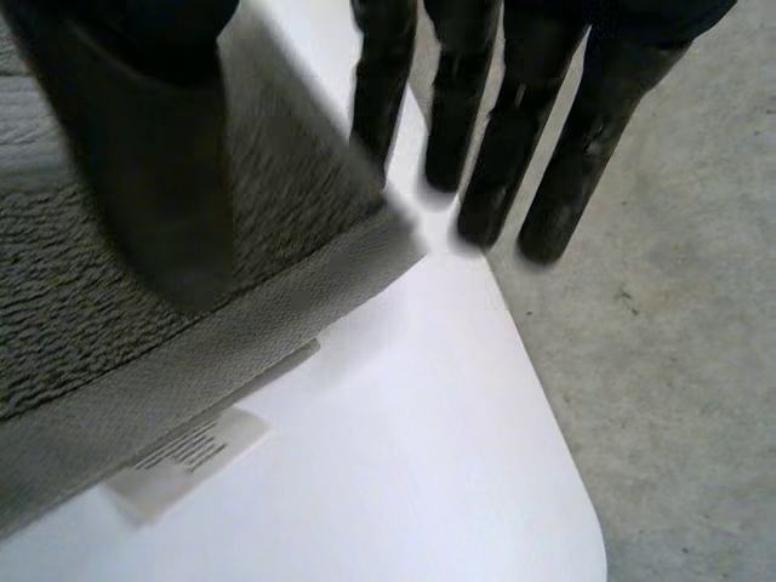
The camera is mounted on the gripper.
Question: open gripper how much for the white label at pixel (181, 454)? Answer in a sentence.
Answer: Side to side, the width of the white label at pixel (181, 454) is about 1.6cm.

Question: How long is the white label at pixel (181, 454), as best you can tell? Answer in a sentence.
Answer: The object referred to as the white label at pixel (181, 454) is roughly 5.6cm long.

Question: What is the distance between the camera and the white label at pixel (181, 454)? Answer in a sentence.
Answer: The camera is separated from the white label at pixel (181, 454) by 15.1cm.

